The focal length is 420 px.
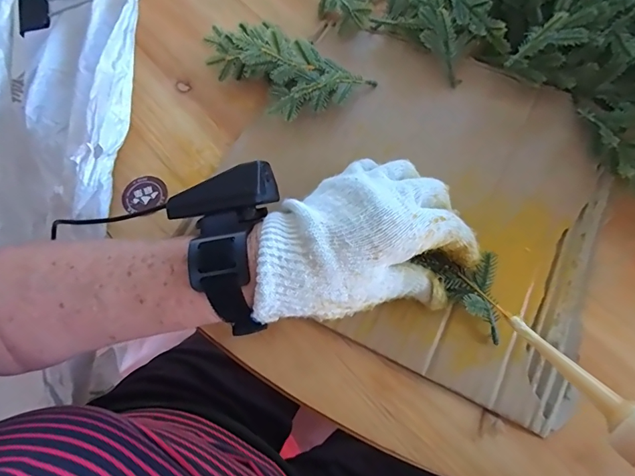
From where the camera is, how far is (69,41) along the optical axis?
0.355 meters

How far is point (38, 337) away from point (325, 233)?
0.600ft

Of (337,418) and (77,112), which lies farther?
(77,112)

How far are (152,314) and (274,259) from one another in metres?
0.083

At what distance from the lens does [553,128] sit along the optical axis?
1.072ft

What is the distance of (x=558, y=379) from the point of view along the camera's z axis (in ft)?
0.883

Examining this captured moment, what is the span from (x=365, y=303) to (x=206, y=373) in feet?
1.024

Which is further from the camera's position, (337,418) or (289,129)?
(289,129)

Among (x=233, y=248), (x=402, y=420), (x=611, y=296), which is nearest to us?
(x=233, y=248)

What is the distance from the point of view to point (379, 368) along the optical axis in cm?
27.8

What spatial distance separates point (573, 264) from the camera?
0.955ft

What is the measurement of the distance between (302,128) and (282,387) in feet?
0.636

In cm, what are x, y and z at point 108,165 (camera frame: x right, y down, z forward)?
(-15.7, -5.4, 31.3)

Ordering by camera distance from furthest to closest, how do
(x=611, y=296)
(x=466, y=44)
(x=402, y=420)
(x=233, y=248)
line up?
(x=466, y=44) → (x=611, y=296) → (x=402, y=420) → (x=233, y=248)

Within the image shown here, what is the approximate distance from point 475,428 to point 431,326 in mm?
67

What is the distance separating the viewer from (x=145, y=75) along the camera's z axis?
1.231ft

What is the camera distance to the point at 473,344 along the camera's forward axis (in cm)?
27.5

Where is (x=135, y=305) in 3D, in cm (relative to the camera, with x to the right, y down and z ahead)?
(-10.7, 4.0, 24.7)

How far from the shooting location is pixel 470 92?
340mm

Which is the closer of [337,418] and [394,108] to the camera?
[337,418]

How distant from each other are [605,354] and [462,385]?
101mm

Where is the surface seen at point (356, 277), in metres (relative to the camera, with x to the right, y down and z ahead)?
(0.022, 0.022, 0.232)

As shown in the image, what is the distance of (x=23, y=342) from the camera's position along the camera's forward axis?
25.2 cm
